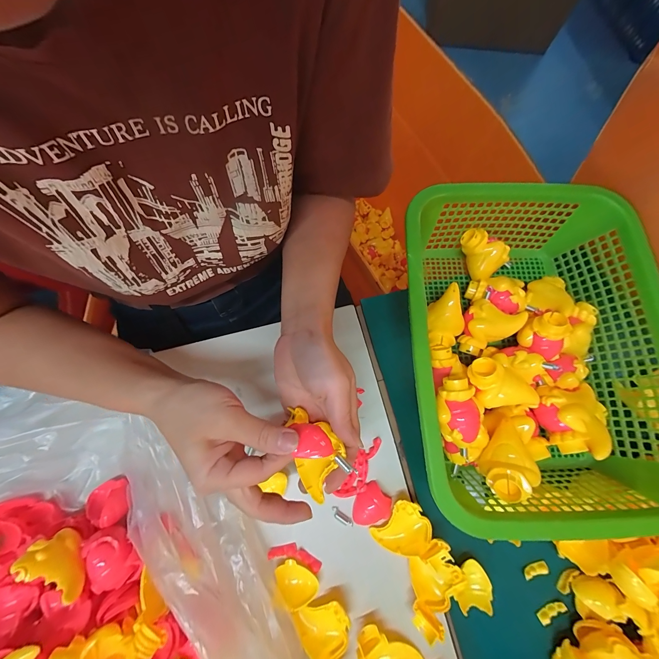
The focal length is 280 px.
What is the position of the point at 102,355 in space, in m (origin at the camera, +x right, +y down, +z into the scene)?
(-0.193, 0.023, 0.242)

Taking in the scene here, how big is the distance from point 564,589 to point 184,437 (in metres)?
0.418

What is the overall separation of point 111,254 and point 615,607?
1.862 ft

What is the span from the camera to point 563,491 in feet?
0.943

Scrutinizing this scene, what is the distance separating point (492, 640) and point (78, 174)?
547mm

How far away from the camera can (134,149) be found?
200 millimetres

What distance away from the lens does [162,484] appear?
0.929ft

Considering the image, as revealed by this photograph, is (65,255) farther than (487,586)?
No

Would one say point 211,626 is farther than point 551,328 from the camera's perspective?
No

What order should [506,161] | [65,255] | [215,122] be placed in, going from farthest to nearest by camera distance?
[506,161] > [65,255] > [215,122]

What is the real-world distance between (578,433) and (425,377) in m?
0.163

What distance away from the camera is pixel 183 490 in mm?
281

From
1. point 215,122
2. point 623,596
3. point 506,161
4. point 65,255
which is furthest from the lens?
point 506,161

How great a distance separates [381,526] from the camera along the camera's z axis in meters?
0.310

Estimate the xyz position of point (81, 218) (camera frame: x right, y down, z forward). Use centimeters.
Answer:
(-18.4, -8.2, 21.1)

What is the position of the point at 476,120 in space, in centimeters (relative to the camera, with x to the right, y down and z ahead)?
(30.8, -43.9, 59.6)

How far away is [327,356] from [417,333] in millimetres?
103

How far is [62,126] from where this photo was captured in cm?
17.0

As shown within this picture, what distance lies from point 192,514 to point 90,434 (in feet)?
0.501

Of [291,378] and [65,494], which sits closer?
[291,378]

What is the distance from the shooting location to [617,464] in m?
0.309

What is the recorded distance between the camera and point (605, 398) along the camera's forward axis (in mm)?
332

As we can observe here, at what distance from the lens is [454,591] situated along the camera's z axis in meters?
0.290
